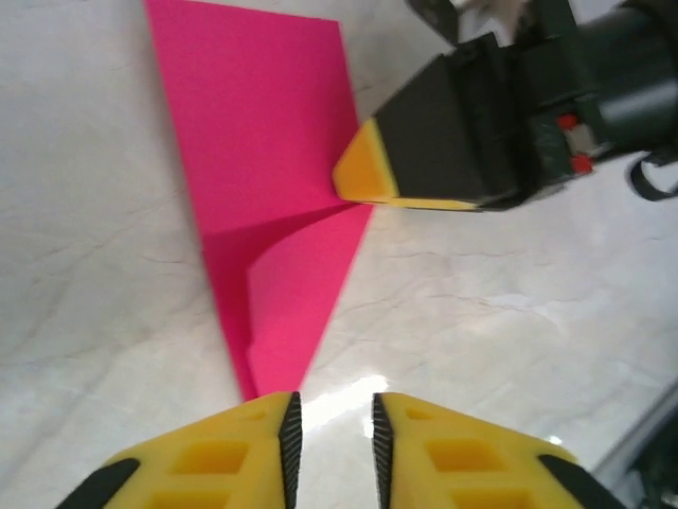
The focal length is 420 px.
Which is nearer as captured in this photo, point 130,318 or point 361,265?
point 130,318

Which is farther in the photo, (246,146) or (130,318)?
(246,146)

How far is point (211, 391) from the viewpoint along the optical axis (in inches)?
6.72

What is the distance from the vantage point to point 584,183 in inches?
12.05

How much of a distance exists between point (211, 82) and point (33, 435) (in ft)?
0.490

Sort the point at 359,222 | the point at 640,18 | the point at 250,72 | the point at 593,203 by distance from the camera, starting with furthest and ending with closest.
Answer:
the point at 593,203 → the point at 359,222 → the point at 250,72 → the point at 640,18

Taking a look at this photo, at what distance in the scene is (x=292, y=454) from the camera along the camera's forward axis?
3.09 inches

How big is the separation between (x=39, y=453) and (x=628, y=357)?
1.227 feet

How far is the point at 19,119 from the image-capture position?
146 mm

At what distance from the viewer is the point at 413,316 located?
0.730 ft

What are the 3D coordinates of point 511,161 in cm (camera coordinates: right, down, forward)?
(6.9, -3.6, 16.0)

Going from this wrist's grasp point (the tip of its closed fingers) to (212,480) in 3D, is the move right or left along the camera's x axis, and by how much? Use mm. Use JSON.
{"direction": "left", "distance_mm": 18}

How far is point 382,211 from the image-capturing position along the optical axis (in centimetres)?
21.8

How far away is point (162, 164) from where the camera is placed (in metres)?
0.168

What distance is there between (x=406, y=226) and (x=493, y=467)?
16.9 cm

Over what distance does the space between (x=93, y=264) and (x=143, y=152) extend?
0.048 m

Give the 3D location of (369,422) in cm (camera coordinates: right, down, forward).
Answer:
(1.8, 8.2, 20.5)

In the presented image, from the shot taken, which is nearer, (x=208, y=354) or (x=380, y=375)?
(x=208, y=354)

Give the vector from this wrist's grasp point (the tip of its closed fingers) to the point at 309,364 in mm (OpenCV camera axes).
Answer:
(-11, 15, 99)

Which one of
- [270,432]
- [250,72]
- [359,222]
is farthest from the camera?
[359,222]

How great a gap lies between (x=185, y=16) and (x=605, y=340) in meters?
0.337

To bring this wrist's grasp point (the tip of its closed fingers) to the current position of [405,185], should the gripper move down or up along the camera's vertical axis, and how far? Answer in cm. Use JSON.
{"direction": "up", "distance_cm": 6.4}

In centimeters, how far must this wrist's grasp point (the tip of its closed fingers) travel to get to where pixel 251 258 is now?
10.1

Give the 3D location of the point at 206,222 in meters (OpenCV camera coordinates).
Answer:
(-0.053, -0.014, 0.173)

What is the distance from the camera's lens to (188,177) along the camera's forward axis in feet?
0.560

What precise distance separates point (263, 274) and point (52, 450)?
0.098 meters

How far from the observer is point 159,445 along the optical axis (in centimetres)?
6.7
